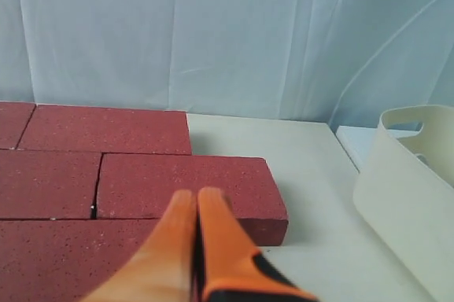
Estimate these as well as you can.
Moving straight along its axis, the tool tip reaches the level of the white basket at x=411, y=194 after 0.290 meters.
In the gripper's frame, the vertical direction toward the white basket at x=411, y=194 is down.
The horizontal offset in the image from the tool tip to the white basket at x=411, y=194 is 0.249 meters right.
